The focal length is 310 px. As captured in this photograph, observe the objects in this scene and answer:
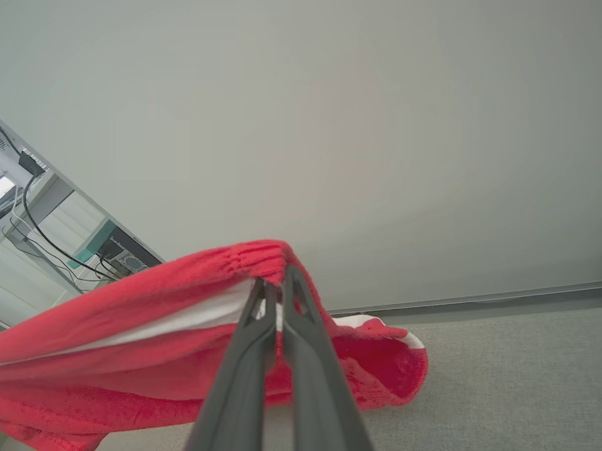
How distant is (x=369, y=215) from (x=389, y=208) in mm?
34

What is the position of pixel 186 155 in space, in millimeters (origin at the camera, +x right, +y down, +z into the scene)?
(-190, -117, 501)

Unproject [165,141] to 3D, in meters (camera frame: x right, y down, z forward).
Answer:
(-0.220, -0.137, 0.489)

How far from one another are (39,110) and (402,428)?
686mm

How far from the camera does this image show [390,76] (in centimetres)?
37.3

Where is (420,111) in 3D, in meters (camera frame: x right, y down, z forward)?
(0.147, -0.142, 0.394)

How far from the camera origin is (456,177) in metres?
0.441

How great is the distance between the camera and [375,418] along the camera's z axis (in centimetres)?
30.8

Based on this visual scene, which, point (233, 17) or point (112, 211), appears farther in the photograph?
point (112, 211)

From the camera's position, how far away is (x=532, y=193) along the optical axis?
0.432 metres

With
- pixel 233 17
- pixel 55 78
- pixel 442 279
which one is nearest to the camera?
pixel 233 17

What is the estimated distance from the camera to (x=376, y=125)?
41.6 cm

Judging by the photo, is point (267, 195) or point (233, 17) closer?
point (233, 17)

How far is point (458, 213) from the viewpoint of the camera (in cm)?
47.9

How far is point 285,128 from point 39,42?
1.236ft

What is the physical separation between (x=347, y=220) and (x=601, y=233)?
35.1 cm

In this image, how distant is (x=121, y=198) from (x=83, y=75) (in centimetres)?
24.2

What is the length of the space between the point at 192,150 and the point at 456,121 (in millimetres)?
381

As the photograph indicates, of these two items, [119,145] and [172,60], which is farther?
[119,145]

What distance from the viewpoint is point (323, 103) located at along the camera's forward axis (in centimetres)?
40.9

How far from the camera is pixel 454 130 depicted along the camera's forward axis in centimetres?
40.0

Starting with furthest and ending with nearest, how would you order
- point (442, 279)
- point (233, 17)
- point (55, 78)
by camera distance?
point (442, 279), point (55, 78), point (233, 17)

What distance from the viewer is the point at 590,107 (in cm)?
35.3
